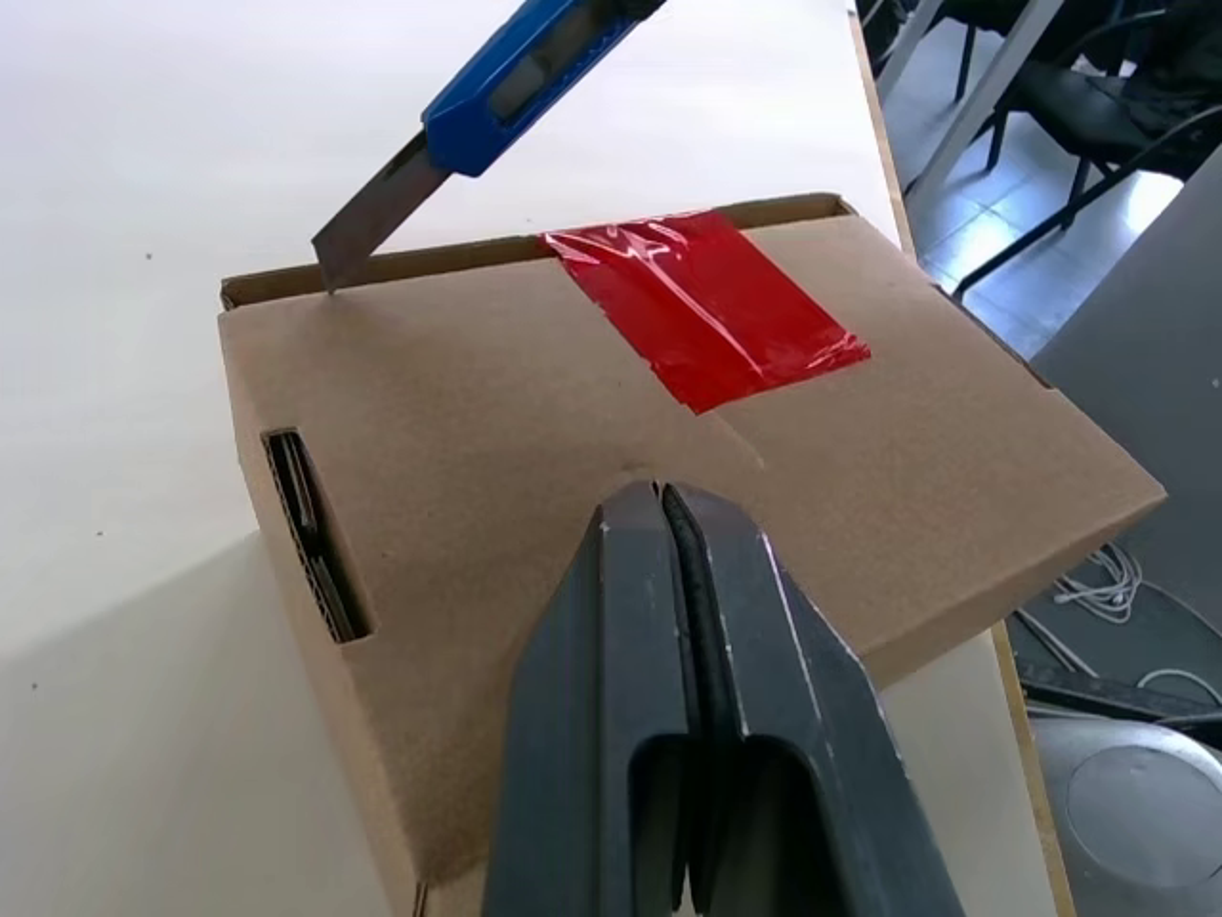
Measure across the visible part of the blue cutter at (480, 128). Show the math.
Actual size: about 1.3 cm
Endpoints: (444, 90), (503, 152)
Apparent size = sqrt((503 - 444)^2 + (152 - 90)^2) = 86 px
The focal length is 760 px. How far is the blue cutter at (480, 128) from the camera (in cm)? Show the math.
Depth = focal length * actual size / apparent size = 760 * 1.3 / 86 = 11.5 cm
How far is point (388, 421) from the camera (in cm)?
11.3
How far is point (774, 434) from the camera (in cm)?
12.9
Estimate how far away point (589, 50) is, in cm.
12.6
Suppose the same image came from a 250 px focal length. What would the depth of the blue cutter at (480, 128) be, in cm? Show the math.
Depth = focal length * actual size / apparent size = 250 * 1.3 / 86 = 3.8 cm
